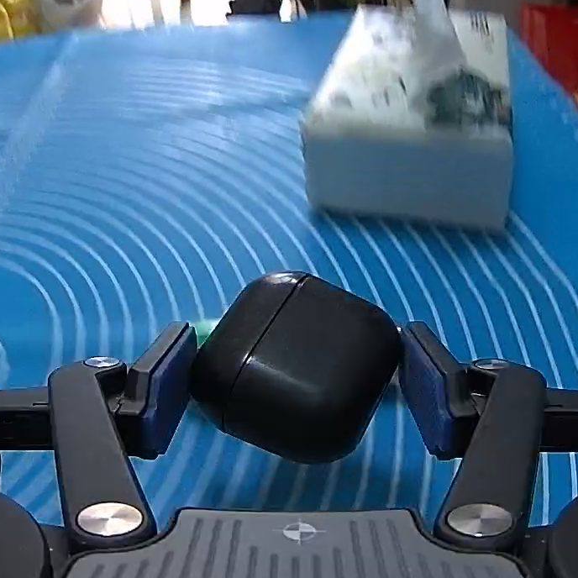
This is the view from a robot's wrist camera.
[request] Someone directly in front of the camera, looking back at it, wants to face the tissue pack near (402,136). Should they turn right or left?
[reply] left
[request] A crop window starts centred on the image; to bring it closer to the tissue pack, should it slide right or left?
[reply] right
